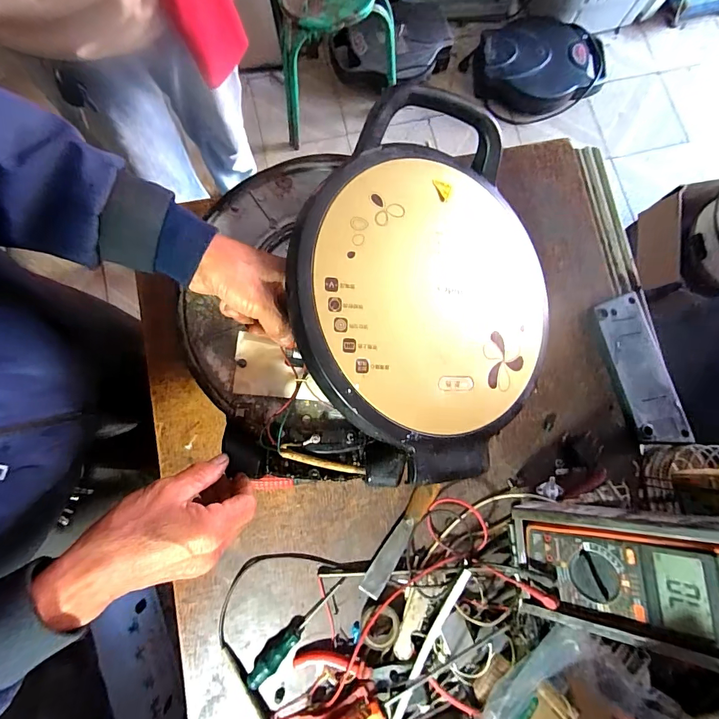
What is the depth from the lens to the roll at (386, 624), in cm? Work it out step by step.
Opposite edges: (384, 607), (384, 651)
Actual span parallel to the image plane ≈ 4.9 cm
Span in the image = 651 - 607 = 44 px
Focal length ≈ 410 px
Depth = focal length · actual span / span in the image = 410 · 4.9 / 44 = 45.7 cm
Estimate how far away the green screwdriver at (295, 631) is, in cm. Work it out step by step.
Opposite edges: (341, 577), (255, 691)
Actual span parallel to the image plane ≈ 15.8 cm
Span in the image = √((341 - 255)² + (691 - 577)²) = 143 px
Depth = focal length · actual span / span in the image = 410 · 15.8 / 143 = 45.3 cm
